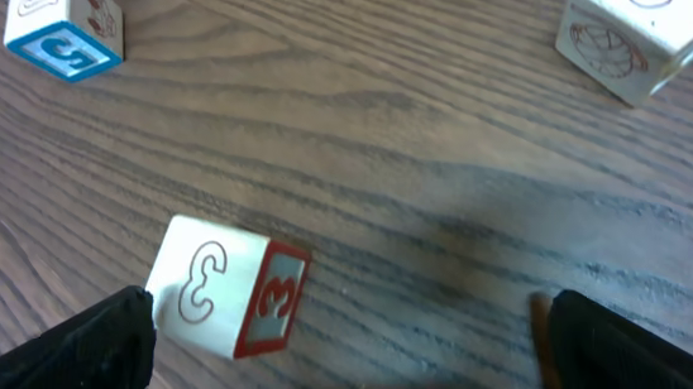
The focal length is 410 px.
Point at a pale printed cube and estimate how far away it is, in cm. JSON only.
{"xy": [228, 274], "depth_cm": 10.0}
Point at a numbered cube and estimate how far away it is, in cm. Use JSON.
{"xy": [65, 17], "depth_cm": 15.5}
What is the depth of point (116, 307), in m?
0.08
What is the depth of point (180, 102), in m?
0.16
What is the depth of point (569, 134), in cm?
12.1
